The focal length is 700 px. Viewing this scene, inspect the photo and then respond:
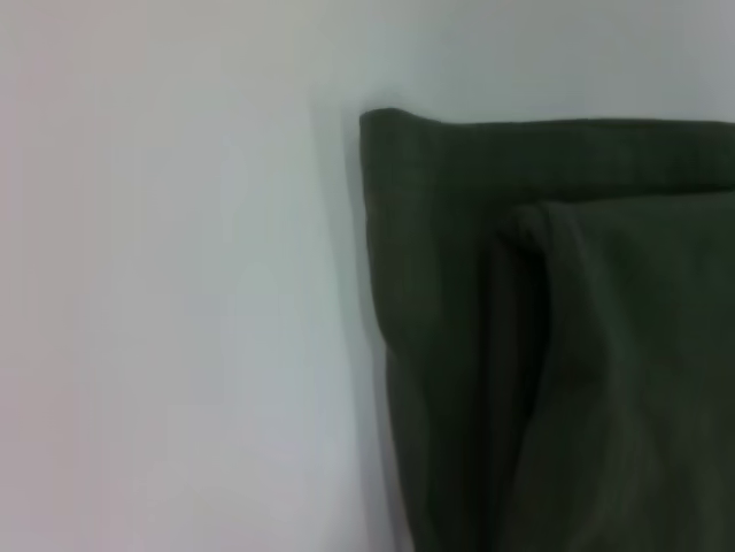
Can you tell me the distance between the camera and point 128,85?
0.169 m

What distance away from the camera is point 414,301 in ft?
0.554

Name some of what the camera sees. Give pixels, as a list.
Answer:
- shirt (551, 346)

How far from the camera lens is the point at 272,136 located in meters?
0.181

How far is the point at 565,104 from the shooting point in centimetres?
22.2

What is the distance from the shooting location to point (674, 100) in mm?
241

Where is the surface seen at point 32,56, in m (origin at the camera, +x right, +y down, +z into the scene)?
(-0.075, -0.051, 0.161)

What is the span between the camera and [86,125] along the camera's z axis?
164mm

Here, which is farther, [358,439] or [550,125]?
[550,125]

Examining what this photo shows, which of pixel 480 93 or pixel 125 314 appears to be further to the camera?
pixel 480 93

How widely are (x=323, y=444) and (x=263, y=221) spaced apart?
5.9cm

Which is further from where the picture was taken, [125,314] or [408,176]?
[408,176]

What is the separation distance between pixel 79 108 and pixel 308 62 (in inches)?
2.34

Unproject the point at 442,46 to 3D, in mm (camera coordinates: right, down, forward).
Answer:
(24, -69, 206)

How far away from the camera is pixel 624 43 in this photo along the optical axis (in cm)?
23.5

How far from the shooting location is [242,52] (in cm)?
18.1
